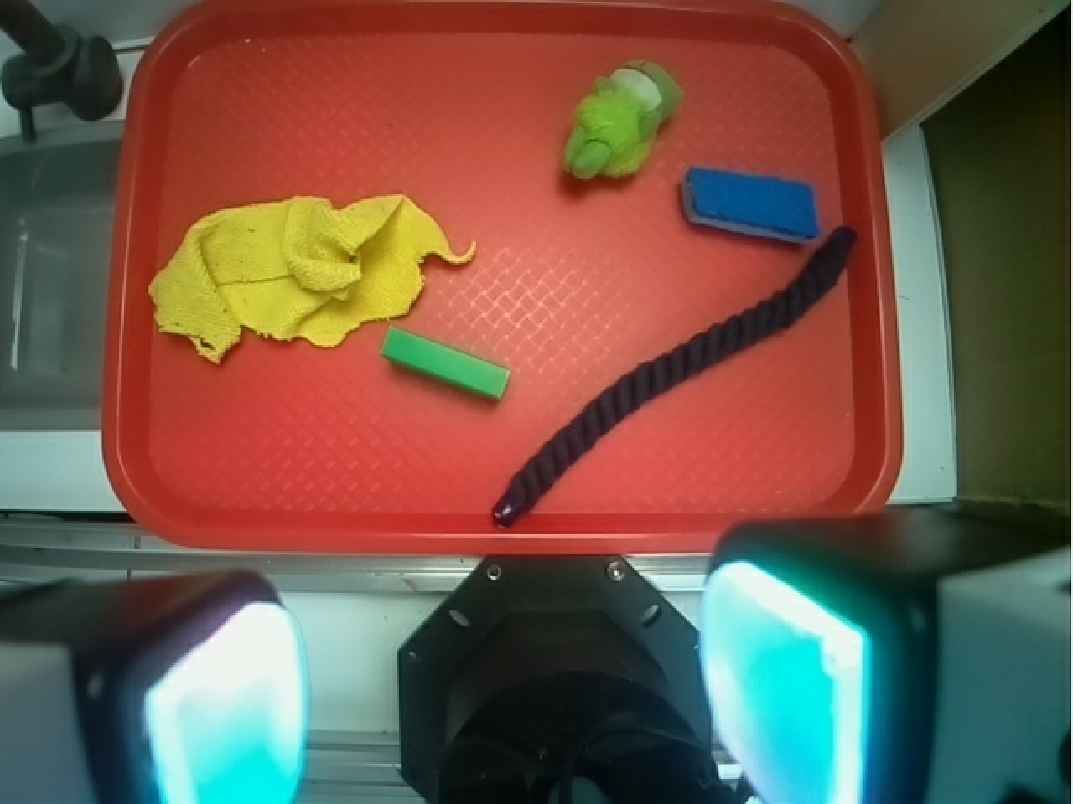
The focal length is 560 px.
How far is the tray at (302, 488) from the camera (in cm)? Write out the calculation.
True span ≈ 40.5 cm
Edge pixels: (111, 278), (891, 278)
Span in the image = 891 - 111 = 780 px
Depth = focal length * true span / span in the image = 560 * 40.5 / 780 = 29.1 cm
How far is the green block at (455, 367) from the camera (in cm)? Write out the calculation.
True span ≈ 6.1 cm
Edge pixels: (384, 341), (505, 386)
Span in the image = sqrt((505 - 384)^2 + (386 - 341)^2) = 129 px
Depth = focal length * true span / span in the image = 560 * 6.1 / 129 = 26.5 cm
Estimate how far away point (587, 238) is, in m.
0.289
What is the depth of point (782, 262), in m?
0.291
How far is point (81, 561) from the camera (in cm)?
27.5
